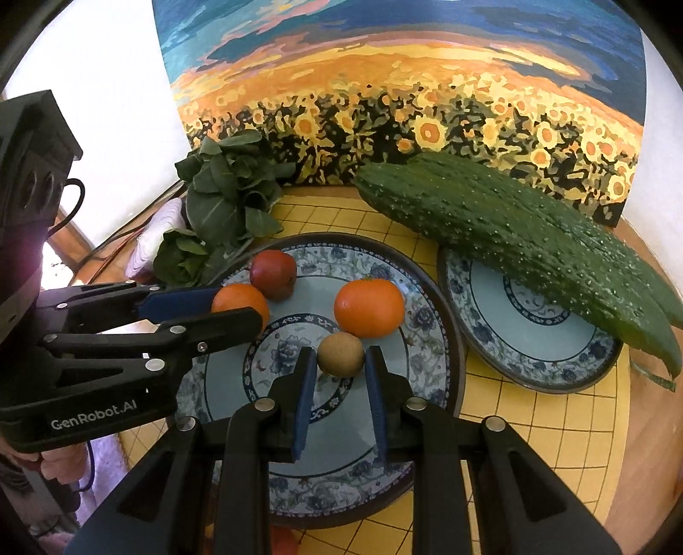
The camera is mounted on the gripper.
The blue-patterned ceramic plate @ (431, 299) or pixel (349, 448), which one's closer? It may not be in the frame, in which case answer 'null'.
pixel (349, 448)
